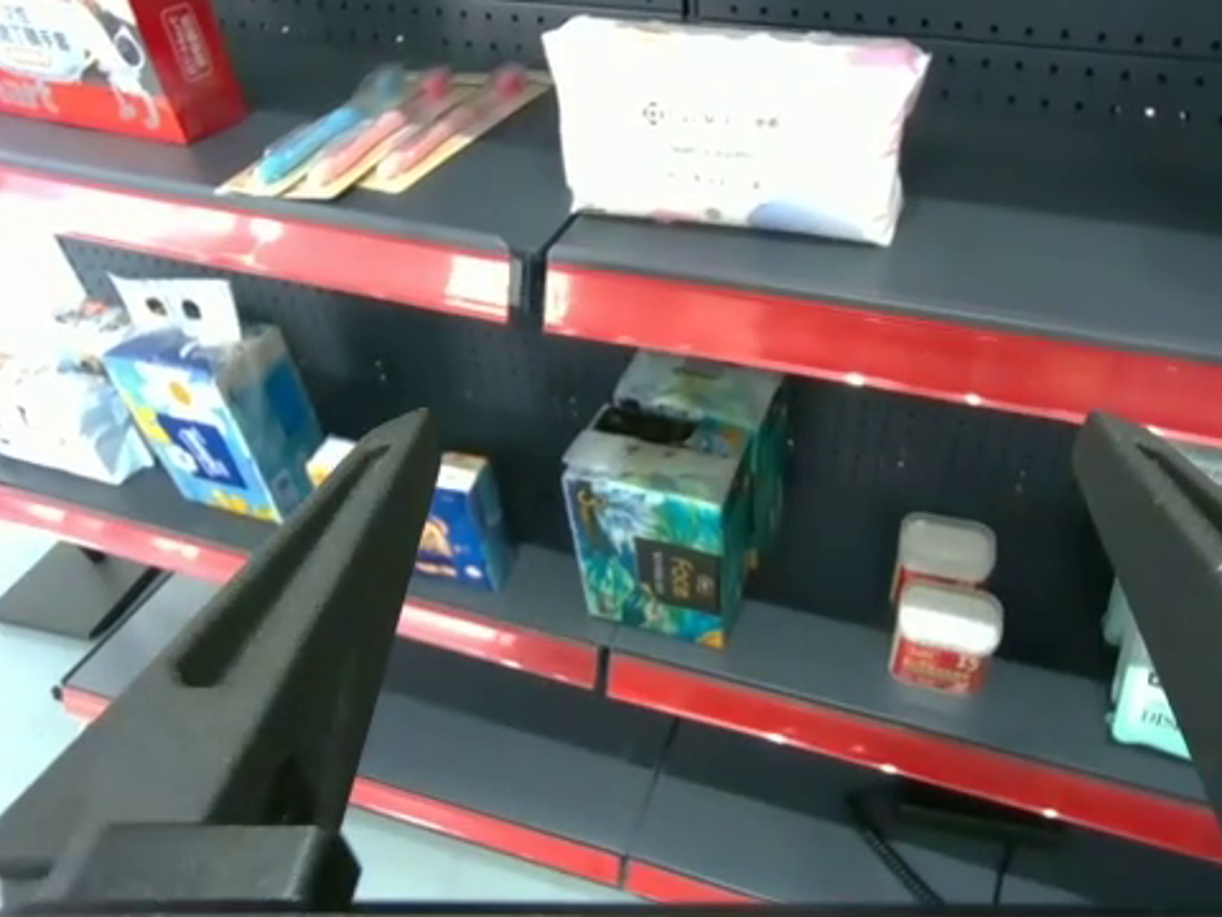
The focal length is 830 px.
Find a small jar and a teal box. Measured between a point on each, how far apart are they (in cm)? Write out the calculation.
Small jar: at (950, 620), depth ≈ 67.3 cm
Teal box: at (217, 398), depth ≈ 71.8 cm
Offset in the image plane ≈ 65.3 cm
Depth offset = 71.8 - 67.3 = 4.5 cm
Distance = √(offset in the image plane² + depth offset²) = √(65.3² + 4.5²) = 65.5 cm
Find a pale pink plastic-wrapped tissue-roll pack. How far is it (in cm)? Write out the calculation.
Pixel: (731, 126)
Opposite edges: (560, 117), (900, 142)
Span in the image = √((900 - 560)² + (142 - 117)²) = 341 px
True span ≈ 19.0 cm
Depth = focal length · true span / span in the image = 830 · 19.0 / 341 = 46.2 cm
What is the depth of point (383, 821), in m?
1.057
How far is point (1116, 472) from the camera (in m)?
0.109
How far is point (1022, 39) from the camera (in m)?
0.579
